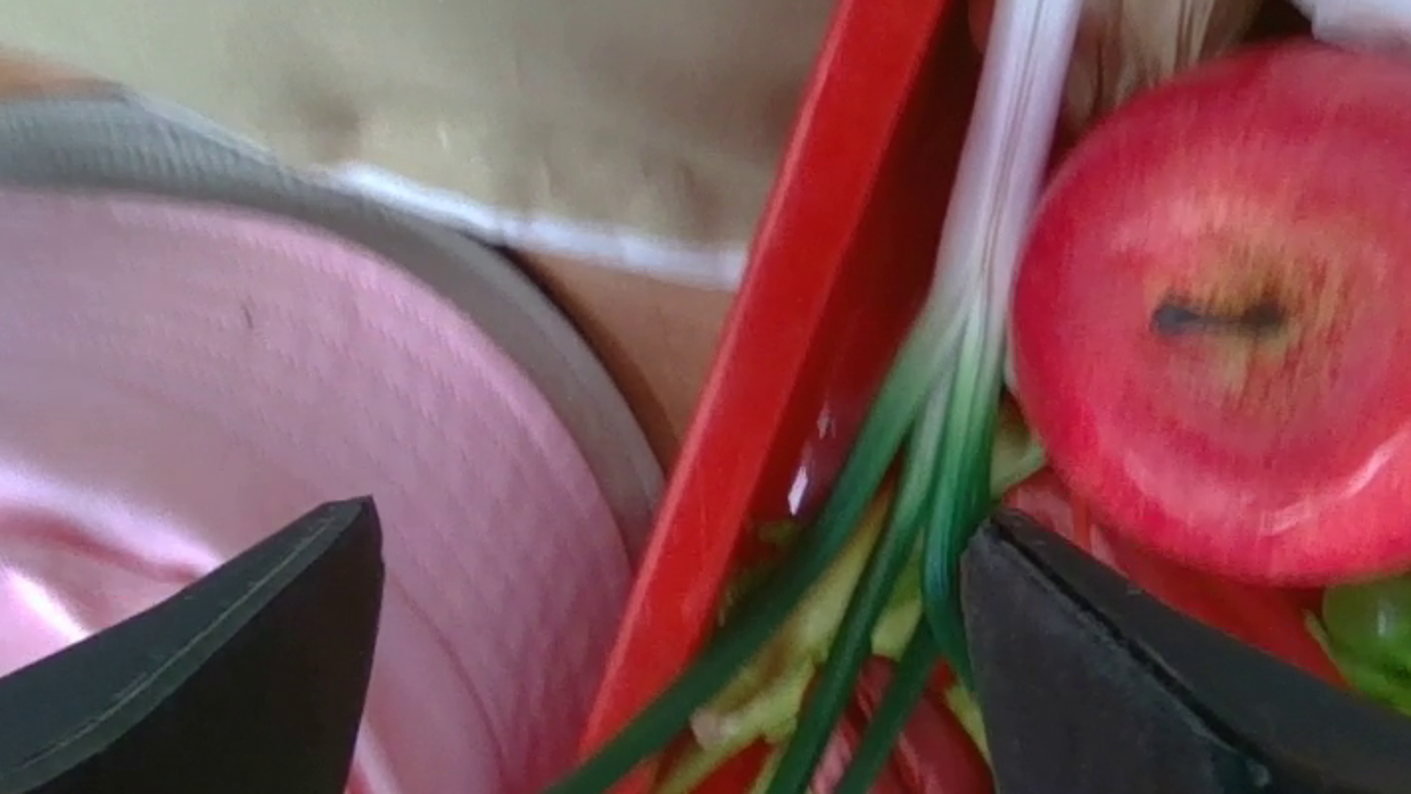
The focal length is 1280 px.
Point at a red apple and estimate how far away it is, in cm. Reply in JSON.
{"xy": [1314, 292], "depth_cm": 16.7}
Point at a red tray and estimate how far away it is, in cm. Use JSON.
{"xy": [838, 266], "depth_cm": 19.4}
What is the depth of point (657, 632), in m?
0.22
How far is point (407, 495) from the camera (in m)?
0.26
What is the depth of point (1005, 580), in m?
0.13
